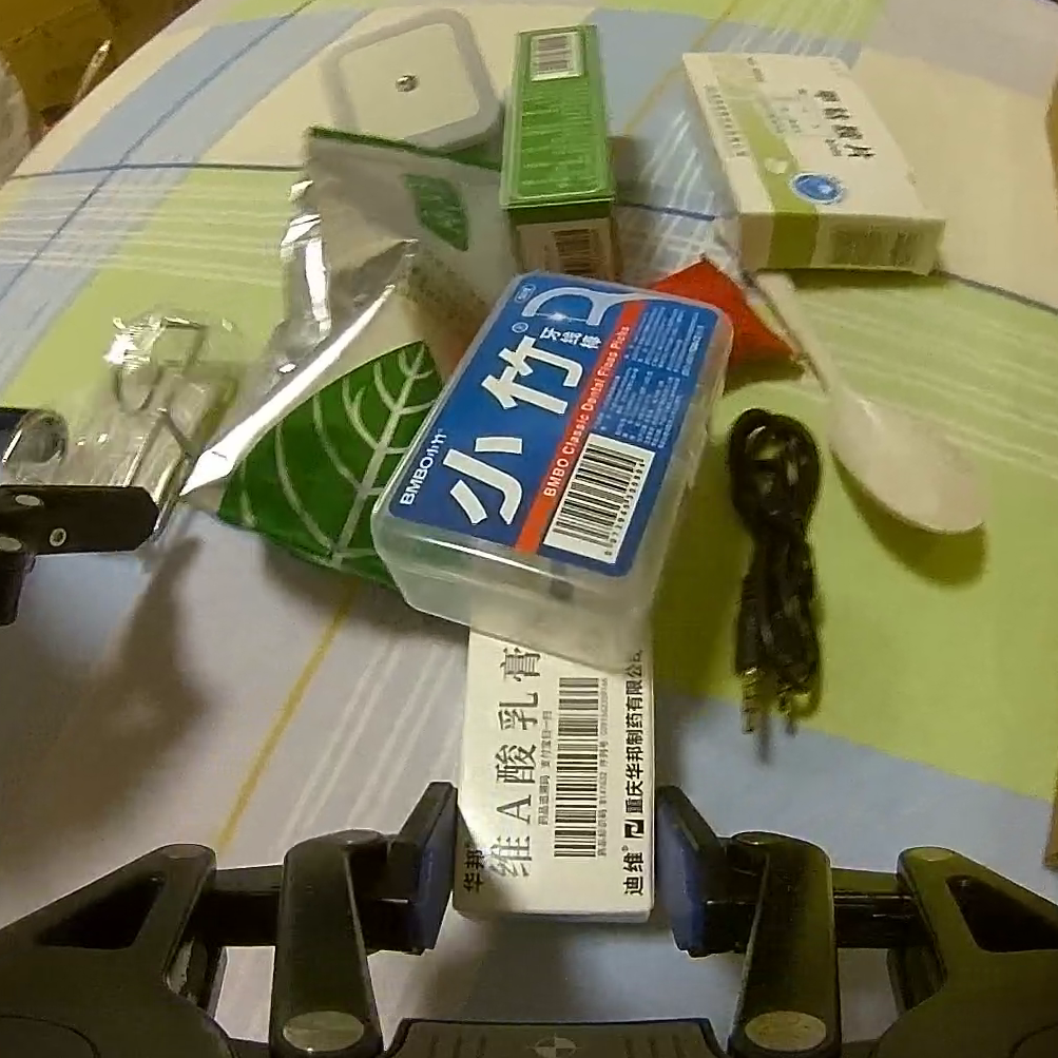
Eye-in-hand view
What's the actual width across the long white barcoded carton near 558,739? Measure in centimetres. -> Approximately 3 cm.
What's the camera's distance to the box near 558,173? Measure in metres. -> Around 0.20 m.
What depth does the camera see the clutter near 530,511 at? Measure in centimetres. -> Roughly 15 cm.
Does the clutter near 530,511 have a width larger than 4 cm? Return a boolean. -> true
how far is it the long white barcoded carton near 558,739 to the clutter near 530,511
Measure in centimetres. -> I'd say 4 cm.
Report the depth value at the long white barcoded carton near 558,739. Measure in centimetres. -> Close to 14 cm.
